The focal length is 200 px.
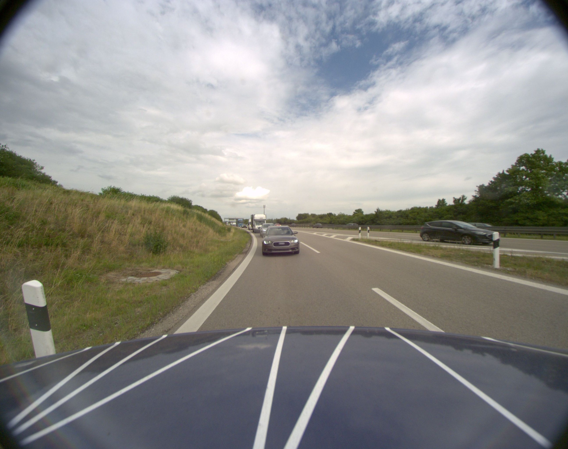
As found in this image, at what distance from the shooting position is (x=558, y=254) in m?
8.59

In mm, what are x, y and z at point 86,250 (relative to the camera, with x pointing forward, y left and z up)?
(7097, 7053, -828)

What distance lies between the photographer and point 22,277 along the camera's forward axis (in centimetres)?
471

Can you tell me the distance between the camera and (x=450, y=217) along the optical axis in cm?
3878

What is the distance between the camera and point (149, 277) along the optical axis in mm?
6858

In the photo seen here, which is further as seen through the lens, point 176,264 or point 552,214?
point 552,214

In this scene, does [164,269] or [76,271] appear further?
[164,269]

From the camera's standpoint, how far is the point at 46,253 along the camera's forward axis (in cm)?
583

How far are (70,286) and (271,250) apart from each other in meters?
6.45

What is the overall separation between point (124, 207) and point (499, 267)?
65.4 feet

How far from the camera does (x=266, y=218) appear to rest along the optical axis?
33.9m

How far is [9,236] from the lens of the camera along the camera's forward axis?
18.5 ft

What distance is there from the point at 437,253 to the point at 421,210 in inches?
1761

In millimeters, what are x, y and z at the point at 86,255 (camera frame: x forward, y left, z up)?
(6955, 6925, -994)

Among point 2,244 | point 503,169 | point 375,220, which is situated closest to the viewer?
point 2,244

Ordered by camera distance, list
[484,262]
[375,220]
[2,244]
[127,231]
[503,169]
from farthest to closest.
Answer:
[375,220], [503,169], [127,231], [484,262], [2,244]

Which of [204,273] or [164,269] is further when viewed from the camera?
[164,269]

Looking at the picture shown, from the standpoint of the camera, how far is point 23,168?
107 feet

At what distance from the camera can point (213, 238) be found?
1990 centimetres

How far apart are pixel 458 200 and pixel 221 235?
150 ft

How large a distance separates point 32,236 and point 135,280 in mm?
3480

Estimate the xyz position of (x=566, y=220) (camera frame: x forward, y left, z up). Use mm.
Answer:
(25936, -36536, 782)

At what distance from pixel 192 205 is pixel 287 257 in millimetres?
68327
